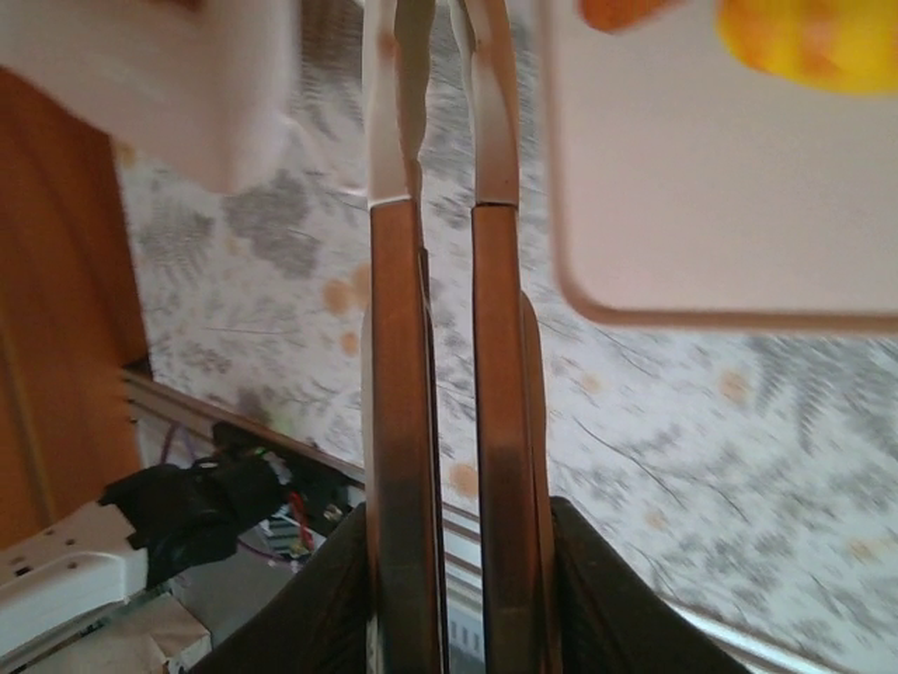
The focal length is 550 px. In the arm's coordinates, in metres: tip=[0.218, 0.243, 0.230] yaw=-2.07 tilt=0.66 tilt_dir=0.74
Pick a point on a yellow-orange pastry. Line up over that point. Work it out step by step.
Yellow-orange pastry: at (807, 35)
Where the gripper would land: (724, 307)
Offset right in the image ≈ 0.023 m
Offset up in the image ≈ 0.110 m
Image right, in the arm's axes = (cos(yaw), sin(yaw)) = (cos(-2.07), sin(-2.07)) = (-0.479, -0.878)
Image up, in the arm's axes = (-sin(yaw), cos(yaw)) = (0.878, -0.479)
Move = offset right × image right + offset up × image up = 0.023 × (-0.479, -0.878) + 0.110 × (0.878, -0.479) = (0.086, -0.073) m
New position = tip + move = (0.218, 0.243) + (0.086, -0.073) = (0.304, 0.170) m
Length of the move = √(0.086² + (-0.073)²) = 0.113 m
Lined up before moving (within 0.02 m)? 0.113 ≥ 0.02, so no
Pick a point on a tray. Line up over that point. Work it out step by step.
Tray: at (702, 183)
Where the gripper would land: (724, 307)
Offset right in the image ≈ -0.015 m
Offset up in the image ≈ 0.058 m
Image right, in the arm's axes = (cos(yaw), sin(yaw)) = (cos(-2.07), sin(-2.07)) = (-0.479, -0.878)
Image up, in the arm's axes = (-sin(yaw), cos(yaw)) = (0.878, -0.479)
Move = offset right × image right + offset up × image up = -0.015 × (-0.479, -0.878) + 0.058 × (0.878, -0.479) = (0.058, -0.015) m
New position = tip + move = (0.218, 0.243) + (0.058, -0.015) = (0.276, 0.228) m
Length of the move = √(0.058² + (-0.015)²) = 0.060 m
Lined up before moving (within 0.02 m)? 0.060 ≥ 0.02, so no
